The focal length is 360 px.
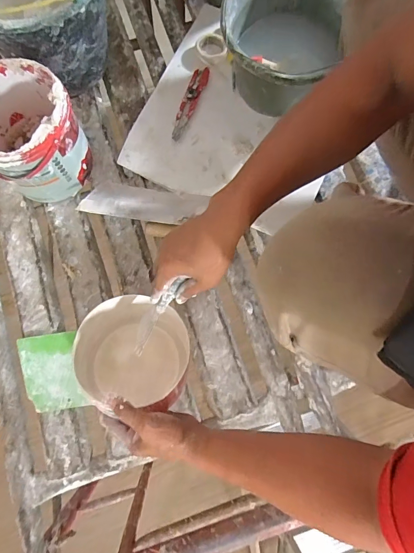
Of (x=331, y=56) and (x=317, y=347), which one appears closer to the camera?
(x=317, y=347)

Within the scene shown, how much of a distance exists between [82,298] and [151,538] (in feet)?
1.453

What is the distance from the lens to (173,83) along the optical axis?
0.704 m

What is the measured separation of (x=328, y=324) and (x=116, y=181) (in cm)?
53.1

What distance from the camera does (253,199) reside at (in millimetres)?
401

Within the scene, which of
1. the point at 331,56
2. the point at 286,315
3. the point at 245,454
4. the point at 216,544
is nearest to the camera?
the point at 286,315

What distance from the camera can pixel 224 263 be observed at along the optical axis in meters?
0.431

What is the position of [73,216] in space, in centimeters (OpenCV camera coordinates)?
(-26.2, -12.0, 68.2)

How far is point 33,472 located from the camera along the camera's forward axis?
24.05 inches

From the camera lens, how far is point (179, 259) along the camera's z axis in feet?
1.405

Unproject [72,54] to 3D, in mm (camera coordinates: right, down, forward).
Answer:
(-244, -404, 604)

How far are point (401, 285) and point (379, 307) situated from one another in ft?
0.076

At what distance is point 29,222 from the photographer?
0.673 metres

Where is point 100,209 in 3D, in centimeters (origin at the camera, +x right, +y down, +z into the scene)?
(-19.1, -12.2, 62.3)

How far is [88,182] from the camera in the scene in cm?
69.6

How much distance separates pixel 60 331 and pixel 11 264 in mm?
161

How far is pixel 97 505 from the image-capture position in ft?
3.053

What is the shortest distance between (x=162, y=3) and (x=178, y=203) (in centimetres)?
47.2

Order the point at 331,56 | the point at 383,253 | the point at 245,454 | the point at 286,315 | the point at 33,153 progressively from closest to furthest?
the point at 383,253, the point at 286,315, the point at 245,454, the point at 33,153, the point at 331,56

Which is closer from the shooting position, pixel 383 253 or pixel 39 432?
pixel 383 253

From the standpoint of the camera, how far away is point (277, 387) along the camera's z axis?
25.53 inches

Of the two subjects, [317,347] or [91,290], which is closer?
[317,347]

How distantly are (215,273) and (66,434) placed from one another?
15.86 inches
